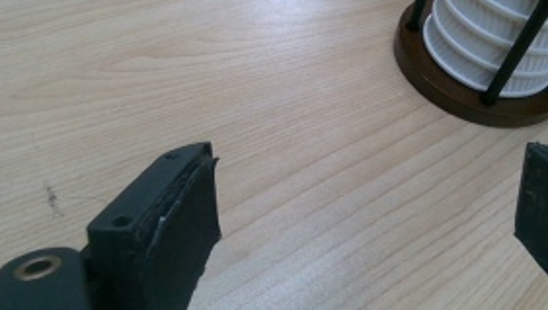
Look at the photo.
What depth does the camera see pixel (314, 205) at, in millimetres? That's 184 millimetres.
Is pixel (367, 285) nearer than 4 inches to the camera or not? No.
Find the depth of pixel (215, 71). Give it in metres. Maybe 0.228 metres.
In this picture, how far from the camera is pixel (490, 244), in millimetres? Roughly 176 millimetres.
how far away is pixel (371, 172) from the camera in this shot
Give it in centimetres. 19.5 centimetres or so.
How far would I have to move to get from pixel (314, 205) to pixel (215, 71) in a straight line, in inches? ~3.7 inches
